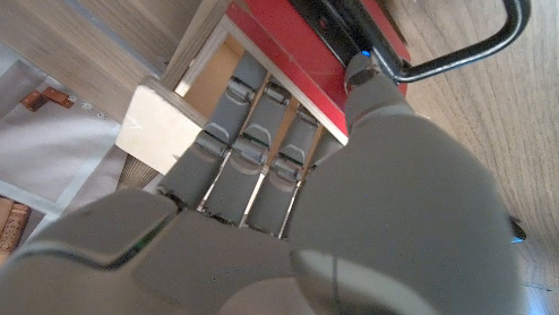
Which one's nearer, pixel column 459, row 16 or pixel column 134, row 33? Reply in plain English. Pixel column 459, row 16, by the look of it.
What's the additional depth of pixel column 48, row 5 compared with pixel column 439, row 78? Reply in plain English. By about 9.9 cm.
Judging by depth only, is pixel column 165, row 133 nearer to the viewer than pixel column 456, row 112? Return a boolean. true
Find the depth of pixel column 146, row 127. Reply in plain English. I'd say 19.0 cm.
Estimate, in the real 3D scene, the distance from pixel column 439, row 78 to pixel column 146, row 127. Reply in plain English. Roughly 22.7 cm.
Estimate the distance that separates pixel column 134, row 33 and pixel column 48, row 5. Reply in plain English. 11.6 cm
